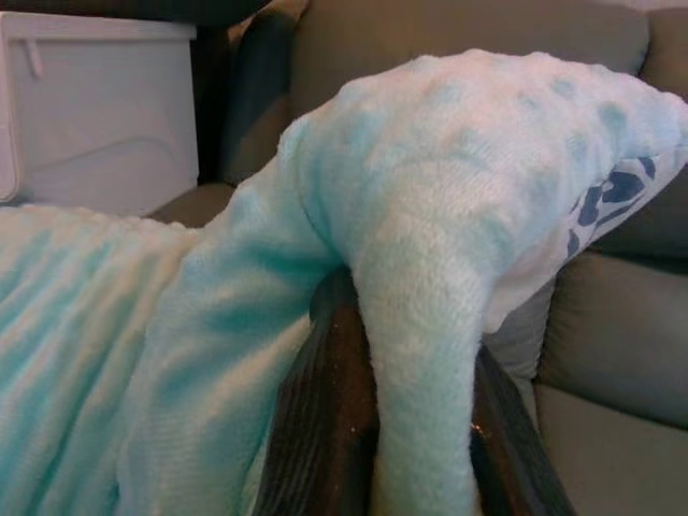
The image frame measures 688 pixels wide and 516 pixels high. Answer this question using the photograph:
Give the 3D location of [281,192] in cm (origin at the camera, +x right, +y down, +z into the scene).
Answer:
(-1.5, -1.5, 10.4)

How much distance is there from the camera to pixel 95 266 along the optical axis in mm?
147

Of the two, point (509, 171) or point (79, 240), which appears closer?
point (509, 171)

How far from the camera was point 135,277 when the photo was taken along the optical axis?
13.8 centimetres

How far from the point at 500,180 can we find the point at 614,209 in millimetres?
76

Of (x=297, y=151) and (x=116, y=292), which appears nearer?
(x=297, y=151)

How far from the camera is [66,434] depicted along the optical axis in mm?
110

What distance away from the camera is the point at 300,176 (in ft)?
0.333

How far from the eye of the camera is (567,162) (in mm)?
87

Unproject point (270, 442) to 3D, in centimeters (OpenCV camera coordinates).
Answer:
(-1.0, 2.6, 6.2)

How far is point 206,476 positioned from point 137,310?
6.1 centimetres

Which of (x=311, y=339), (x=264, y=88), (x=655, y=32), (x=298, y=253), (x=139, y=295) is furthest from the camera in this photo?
(x=264, y=88)

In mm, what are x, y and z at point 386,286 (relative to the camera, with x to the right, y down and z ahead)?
(6, 5, 64)

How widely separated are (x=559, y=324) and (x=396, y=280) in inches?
32.49

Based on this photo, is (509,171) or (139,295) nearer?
(509,171)

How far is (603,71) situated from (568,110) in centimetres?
3.4

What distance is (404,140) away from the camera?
3.15 inches

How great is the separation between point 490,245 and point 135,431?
8.2 centimetres

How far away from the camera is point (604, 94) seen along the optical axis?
0.351 ft

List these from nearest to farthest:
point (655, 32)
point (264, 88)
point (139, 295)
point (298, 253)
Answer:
point (298, 253) → point (139, 295) → point (655, 32) → point (264, 88)

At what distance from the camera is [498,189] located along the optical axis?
69mm

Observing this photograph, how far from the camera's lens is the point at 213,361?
0.096 metres

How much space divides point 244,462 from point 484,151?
7.4 cm
